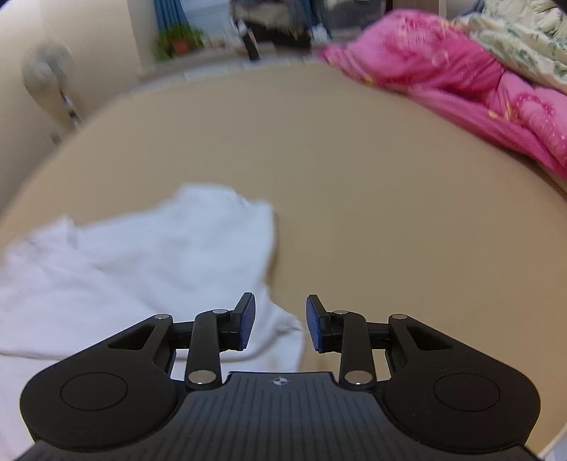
Q1. From the camera, how far is the soft white garment at (149, 255)?
A1. about 28.5 cm

Q2. From where this photo was taken, how far away is the smooth tan board at (354, 184)?
A2. about 38.2 cm

Q3. Figure out whether the point at (327, 328) or the point at (283, 129) is nearer the camera.
A3. the point at (327, 328)

Q4. For this image, determine the depth of the point at (81, 97).
A4. about 139.4 cm

Q5. Find the distance between the point at (290, 246) and the camera.
A5. about 30.6 cm

Q6. Estimate depth: the point at (340, 60).
A6. about 102.8 cm

Q7. Give me the depth of the point at (109, 128).
A7. about 78.6 cm

Q8. If I'm looking through this camera, how far away is the point at (443, 248)?
A8. about 28.4 cm

